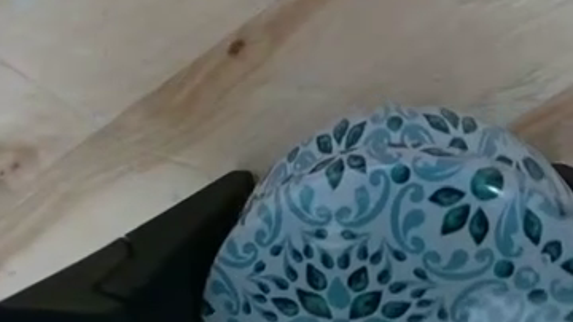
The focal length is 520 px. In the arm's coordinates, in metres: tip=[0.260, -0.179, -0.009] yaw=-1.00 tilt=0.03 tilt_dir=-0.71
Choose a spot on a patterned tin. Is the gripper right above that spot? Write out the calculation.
Patterned tin: at (413, 268)
Spot straight below the gripper: (392, 186)
Gap right in the image ≈ -0.001 m
Gap up in the image ≈ 0.008 m, after correcting for the viewing angle (in raw pixels, the point is below the landing spot)
Image right, in the arm's axes = (cos(yaw), sin(yaw)) = (cos(-1.00), sin(-1.00)) = (0.540, -0.841)
Image up, in the arm's axes = (-sin(yaw), cos(yaw)) = (0.841, 0.540)
Move = gap right · image right + gap up · image up = -0.001 · (0.540, -0.841) + 0.008 · (0.841, 0.540) = (0.006, 0.005) m
Target = tip + move = (0.260, -0.179) + (0.006, 0.005) = (0.266, -0.174) m
Length of the move = √(0.006² + 0.005²) = 0.008 m
Lined up (within 0.02 m)? 0.008 < 0.02, so yes
